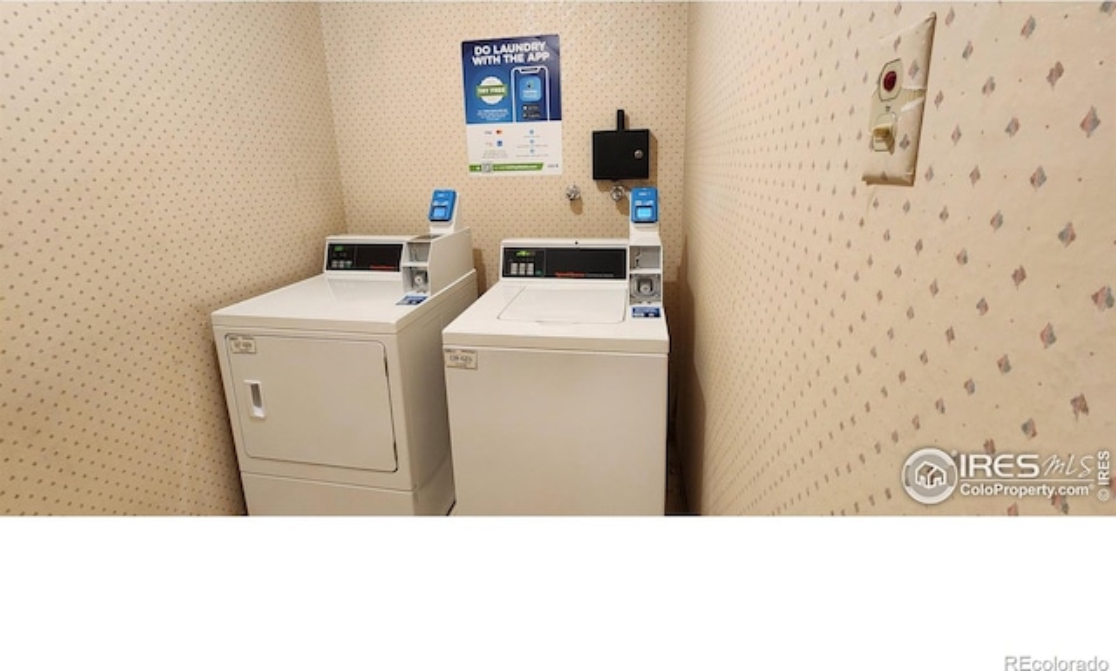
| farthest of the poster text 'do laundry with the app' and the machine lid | The poster text 'do laundry with the app'. |
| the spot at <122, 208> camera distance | 1.81 metres. |
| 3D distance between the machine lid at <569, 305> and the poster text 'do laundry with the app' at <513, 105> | 1.08 metres. |
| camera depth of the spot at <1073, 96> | 0.67 metres. |
